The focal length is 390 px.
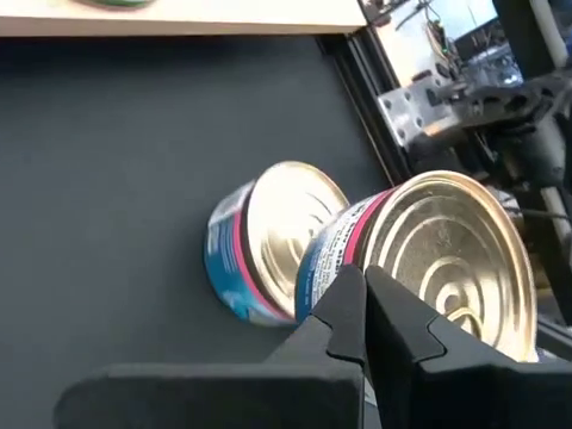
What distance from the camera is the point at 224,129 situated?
237 millimetres

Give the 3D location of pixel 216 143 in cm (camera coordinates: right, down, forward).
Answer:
(-4.0, -4.1, 22.9)

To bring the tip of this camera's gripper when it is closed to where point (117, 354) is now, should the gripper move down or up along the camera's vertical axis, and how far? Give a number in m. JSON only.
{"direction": "down", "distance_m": 0.037}

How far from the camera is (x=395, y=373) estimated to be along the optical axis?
6.8 cm

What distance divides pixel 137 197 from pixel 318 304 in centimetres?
13.6

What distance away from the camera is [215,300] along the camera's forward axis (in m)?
0.201

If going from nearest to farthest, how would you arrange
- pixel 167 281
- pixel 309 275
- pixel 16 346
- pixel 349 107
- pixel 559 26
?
pixel 309 275 < pixel 16 346 < pixel 167 281 < pixel 349 107 < pixel 559 26

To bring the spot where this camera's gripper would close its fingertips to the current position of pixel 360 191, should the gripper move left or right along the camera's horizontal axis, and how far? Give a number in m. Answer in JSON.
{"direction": "right", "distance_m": 0.043}

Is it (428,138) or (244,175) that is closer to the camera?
(244,175)

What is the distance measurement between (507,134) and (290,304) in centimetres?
22.8

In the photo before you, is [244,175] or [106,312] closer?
[106,312]

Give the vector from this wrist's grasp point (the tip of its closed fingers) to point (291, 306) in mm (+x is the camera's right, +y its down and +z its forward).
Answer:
(-17, 22, 70)

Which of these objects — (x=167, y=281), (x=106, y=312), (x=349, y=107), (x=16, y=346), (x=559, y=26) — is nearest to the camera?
(x=16, y=346)

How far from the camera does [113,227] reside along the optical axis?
17.6cm

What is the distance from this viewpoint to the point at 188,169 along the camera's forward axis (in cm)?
21.1

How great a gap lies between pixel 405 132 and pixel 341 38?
0.337 feet

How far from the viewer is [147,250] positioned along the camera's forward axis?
184 mm

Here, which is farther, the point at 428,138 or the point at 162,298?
the point at 428,138

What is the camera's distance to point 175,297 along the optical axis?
0.612 ft

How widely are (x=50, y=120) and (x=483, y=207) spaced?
0.579 ft

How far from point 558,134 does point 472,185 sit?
0.210 m

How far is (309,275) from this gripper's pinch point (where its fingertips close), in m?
0.018

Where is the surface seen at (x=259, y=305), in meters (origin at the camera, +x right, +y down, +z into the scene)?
(-0.012, 0.043, 0.185)

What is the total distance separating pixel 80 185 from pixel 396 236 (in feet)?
0.441

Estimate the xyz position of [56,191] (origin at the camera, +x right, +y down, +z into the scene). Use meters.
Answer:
(-0.093, -0.009, 0.165)

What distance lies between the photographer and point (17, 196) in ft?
0.510

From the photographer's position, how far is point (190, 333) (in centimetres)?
18.7
